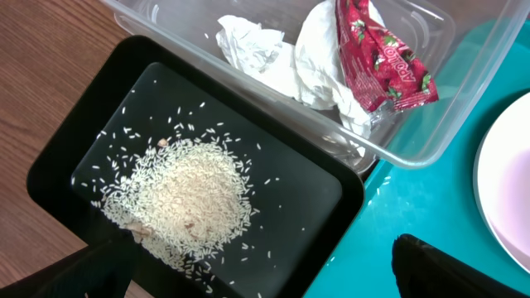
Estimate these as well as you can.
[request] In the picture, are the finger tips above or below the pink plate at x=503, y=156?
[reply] Below.
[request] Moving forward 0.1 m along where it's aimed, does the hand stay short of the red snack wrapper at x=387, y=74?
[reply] Yes.
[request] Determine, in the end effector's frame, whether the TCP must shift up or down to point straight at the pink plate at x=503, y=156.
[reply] down
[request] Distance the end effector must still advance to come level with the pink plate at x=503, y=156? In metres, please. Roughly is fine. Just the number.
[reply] 0.15
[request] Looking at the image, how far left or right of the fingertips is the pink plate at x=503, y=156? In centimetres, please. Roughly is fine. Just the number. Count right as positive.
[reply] +22
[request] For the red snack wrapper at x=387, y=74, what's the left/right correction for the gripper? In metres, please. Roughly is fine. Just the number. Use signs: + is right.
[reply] +0.10
